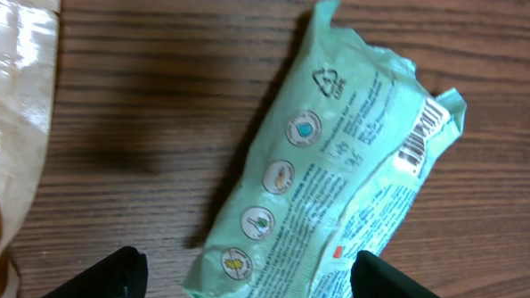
Moving the green packet seen at (358, 130) away from the photo's centre by pushing: which side is the pusher on, right or left?

left

Sliding the camera sideways to centre the barcode seen at (434, 116), which way should it move, right or left?

right

